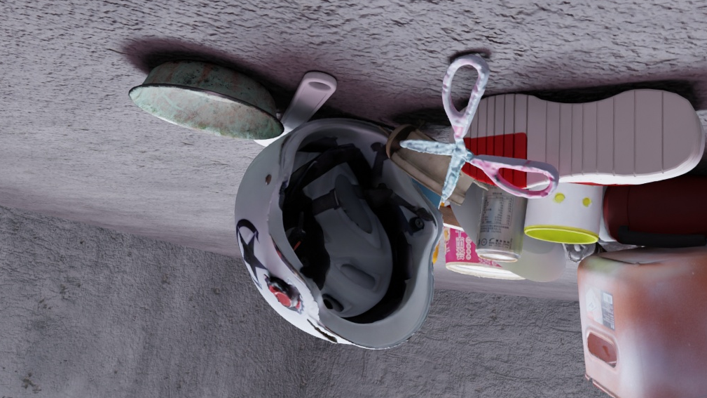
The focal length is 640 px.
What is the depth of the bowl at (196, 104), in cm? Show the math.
Edges: (128, 91), (283, 128)
Physical span across the line of sight ≈ 16.9 cm
Apparent span = √((283 − 128)² + (128 − 91)²) = 159 px
Distance from the camera = focal length × physical span ÷ apparent span = 640 × 16.9 ÷ 159 = 68.0 cm
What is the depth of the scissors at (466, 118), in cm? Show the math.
Edges: (453, 59), (543, 197)
Physical span across the line of sight ≈ 14.9 cm
Apparent span = √((543 − 453)² + (197 − 59)²) = 165 px
Distance from the camera = focal length × physical span ÷ apparent span = 640 × 14.9 ÷ 165 = 57.8 cm
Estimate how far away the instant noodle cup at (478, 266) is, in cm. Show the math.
Edges: (444, 227), (511, 280)
Physical span across the line of sight ≈ 14.2 cm
Apparent span = √((511 − 444)² + (280 − 227)²) = 85 px
Distance from the camera = focal length × physical span ÷ apparent span = 640 × 14.2 ÷ 85 = 106.9 cm
